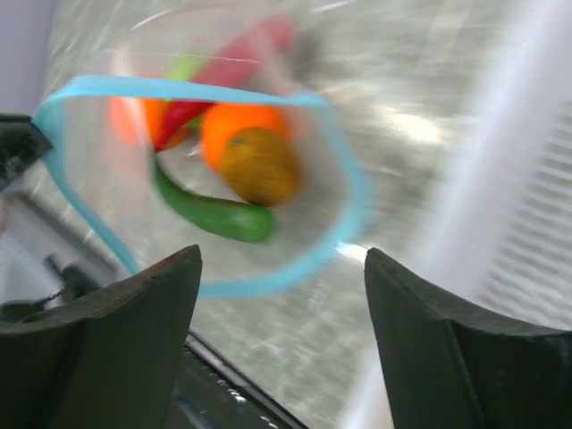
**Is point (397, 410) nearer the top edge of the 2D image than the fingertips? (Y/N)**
N

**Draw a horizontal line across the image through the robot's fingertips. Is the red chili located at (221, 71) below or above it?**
above

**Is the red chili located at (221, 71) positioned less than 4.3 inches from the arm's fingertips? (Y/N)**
N

